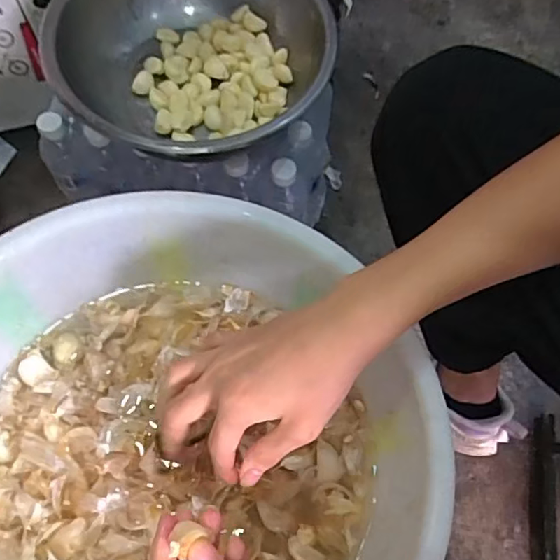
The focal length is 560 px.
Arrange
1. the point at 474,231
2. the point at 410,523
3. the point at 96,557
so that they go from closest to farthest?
the point at 474,231 → the point at 410,523 → the point at 96,557

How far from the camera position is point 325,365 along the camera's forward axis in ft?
1.07

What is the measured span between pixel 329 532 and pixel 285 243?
0.748ft

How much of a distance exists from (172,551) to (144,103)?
0.64m

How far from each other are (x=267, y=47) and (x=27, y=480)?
2.047ft

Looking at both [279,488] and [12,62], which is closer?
[279,488]

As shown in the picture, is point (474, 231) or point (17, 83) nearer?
point (474, 231)

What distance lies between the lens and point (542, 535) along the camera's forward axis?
2.389 feet

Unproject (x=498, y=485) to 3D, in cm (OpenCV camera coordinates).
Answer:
(31.4, 29.8, 76.0)

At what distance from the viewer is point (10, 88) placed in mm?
934

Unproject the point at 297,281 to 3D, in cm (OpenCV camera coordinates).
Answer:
(1.6, 0.6, 46.7)

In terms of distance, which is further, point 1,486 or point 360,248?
point 360,248

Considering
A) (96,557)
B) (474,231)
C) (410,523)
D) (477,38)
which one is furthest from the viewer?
(477,38)

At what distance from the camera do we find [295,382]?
12.82 inches

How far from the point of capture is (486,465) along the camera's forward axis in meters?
0.77

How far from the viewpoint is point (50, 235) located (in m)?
0.44

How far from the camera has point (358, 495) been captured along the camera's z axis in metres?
0.43

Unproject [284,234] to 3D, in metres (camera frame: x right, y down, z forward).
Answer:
(0.004, -0.031, 0.441)

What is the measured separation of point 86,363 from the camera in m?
0.47

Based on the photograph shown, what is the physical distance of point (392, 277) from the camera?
33.7cm

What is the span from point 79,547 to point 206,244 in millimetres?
257

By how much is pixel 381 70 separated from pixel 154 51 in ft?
1.56

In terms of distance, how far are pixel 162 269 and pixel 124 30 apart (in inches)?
17.03
